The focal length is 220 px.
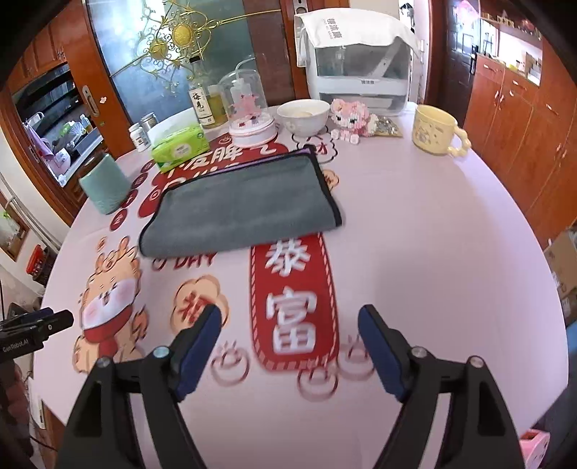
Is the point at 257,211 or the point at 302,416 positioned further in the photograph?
the point at 257,211

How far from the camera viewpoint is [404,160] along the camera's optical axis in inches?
14.08

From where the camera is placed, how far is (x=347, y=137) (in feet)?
1.33

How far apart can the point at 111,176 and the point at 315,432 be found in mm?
592

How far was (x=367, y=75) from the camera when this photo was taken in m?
0.38

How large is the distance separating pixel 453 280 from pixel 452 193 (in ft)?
0.57

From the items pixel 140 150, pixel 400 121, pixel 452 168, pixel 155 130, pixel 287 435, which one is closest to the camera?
pixel 287 435

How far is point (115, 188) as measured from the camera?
38.5cm

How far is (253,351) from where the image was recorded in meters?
0.21

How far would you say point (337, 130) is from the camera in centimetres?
40.4

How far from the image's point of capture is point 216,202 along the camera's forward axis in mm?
335

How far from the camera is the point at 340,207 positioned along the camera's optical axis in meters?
0.31

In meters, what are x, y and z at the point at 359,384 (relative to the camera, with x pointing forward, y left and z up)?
(0.180, -0.069, -0.134)

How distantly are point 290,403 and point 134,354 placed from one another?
0.21 m

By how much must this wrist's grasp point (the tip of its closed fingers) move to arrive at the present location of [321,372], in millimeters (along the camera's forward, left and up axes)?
(64, -31, -87)

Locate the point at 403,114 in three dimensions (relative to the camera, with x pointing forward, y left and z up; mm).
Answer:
(481, -324, 380)

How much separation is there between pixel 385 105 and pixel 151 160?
0.68m

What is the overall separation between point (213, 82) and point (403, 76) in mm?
518

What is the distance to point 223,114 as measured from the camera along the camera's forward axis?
1.797ft

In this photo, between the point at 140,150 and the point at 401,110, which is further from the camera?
the point at 140,150

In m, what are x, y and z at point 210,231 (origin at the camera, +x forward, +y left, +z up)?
(0.296, 0.111, 0.024)

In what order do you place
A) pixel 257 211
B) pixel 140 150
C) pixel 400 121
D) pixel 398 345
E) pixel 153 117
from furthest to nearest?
pixel 140 150, pixel 153 117, pixel 400 121, pixel 257 211, pixel 398 345

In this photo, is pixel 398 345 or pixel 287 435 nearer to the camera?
pixel 398 345

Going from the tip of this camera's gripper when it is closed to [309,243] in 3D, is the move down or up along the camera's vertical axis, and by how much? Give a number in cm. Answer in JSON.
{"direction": "up", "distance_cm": 4.2}

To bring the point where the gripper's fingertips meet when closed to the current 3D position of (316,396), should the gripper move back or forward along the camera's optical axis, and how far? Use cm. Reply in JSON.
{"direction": "forward", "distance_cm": 5.0}

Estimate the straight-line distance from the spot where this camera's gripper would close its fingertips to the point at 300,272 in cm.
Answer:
13.1

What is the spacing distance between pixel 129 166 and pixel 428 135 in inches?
32.70
